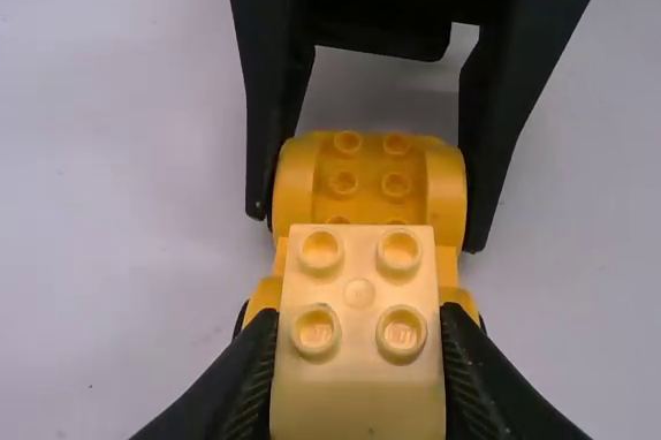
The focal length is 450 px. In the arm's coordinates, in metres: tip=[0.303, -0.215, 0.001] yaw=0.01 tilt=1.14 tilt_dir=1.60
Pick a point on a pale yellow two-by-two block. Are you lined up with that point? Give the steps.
Pale yellow two-by-two block: pixel (358, 407)
Where the gripper would land if lowered vertically: (362, 331)
Error right in the picture ≈ -0.001 m
Error up in the picture ≈ -0.016 m
Picture right, in the arm's axes = (cos(yaw), sin(yaw)) = (cos(0.01), sin(0.01)) = (1.000, 0.010)
Picture up, in the arm's axes = (-sin(yaw), cos(yaw)) = (-0.010, 1.000)
Move = error right × picture right + error up × picture up = -0.001 × (1.000, 0.010) + (-0.016) × (-0.010, 1.000) = (-0.001, -0.016) m
New position = tip + move = (0.303, -0.215) + (-0.001, -0.016) = (0.302, -0.231) m
Length of the move = √((-0.001)² + (-0.016)²) = 0.016 m
Lined up (within 0.02 m)? 0.016 < 0.02, so yes
